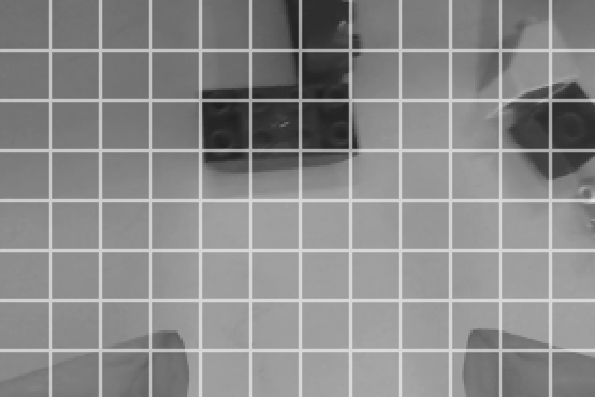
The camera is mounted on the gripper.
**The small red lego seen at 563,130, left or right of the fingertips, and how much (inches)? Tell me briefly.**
About 4 inches to the right.

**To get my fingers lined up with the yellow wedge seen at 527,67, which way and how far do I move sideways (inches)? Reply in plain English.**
For the yellow wedge seen at 527,67: 3 inches to the right.

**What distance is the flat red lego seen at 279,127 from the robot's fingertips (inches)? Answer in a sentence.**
It's 4 inches.

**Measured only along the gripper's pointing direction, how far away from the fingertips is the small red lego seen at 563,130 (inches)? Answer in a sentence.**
It's 5 inches.

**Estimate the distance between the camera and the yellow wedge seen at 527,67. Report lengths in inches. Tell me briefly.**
Maybe 8 inches.

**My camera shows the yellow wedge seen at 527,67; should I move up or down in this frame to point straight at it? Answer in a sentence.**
Move up in the image.

